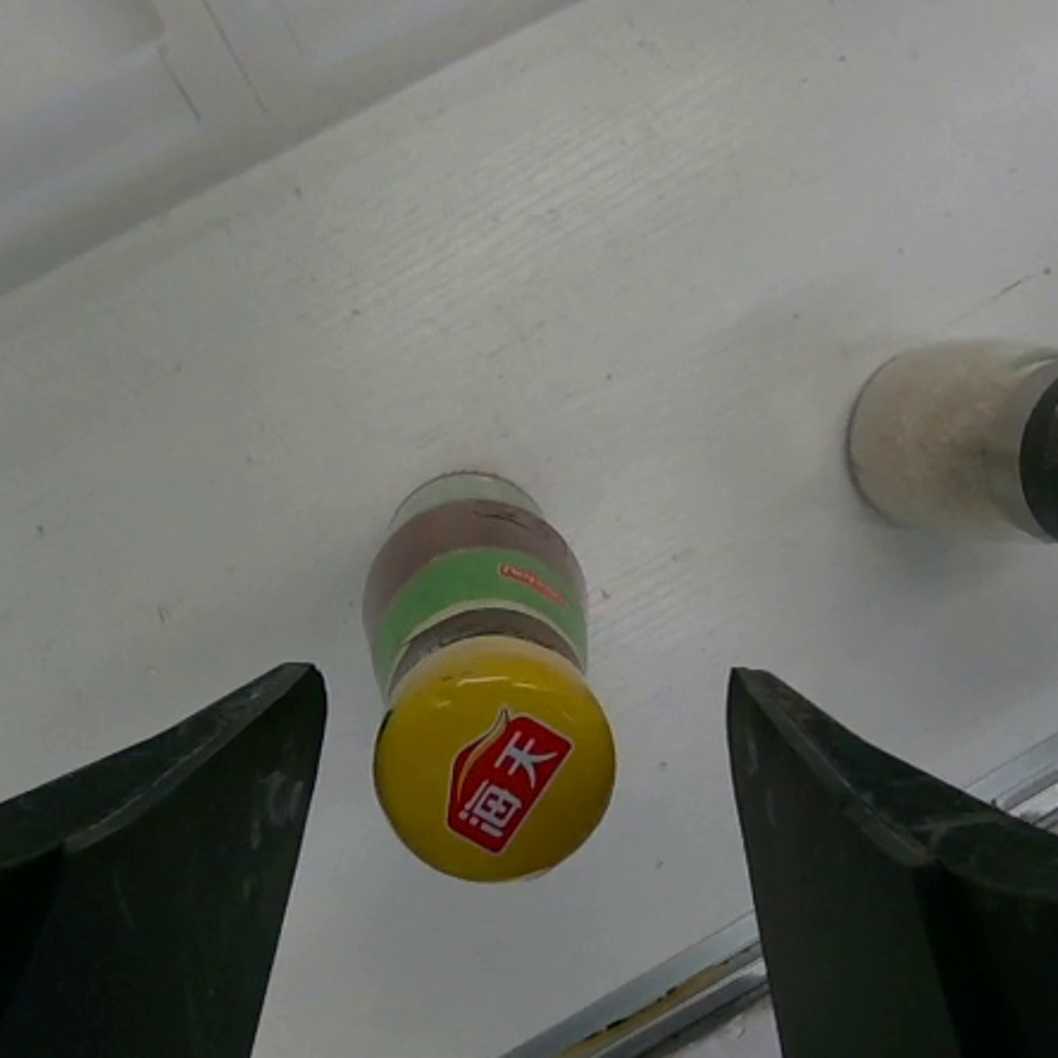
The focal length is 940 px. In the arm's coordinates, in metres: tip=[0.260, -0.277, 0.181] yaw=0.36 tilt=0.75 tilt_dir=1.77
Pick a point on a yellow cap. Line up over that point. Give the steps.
Yellow cap: pixel (494, 744)
Spot straight below the gripper: (520, 686)
Gap right in the image ≈ -0.006 m
Gap up in the image ≈ -0.001 m
Image right, in the arm's axes = (cos(yaw), sin(yaw)) = (cos(0.36), sin(0.36)) = (0.936, 0.352)
Image up, in the arm's axes = (-sin(yaw), cos(yaw)) = (-0.352, 0.936)
Move = gap right * image right + gap up * image up = -0.006 * (0.936, 0.352) + (-0.001) * (-0.352, 0.936) = (-0.005, -0.003) m
Target = tip + move = (0.260, -0.277) + (-0.005, -0.003) = (0.255, -0.280) m
Distance to move = sqrt((-0.005)^2 + (-0.003)^2) = 0.006 m
Lined up to begin with (within 0.02 m)? 0.006 < 0.02, so yes
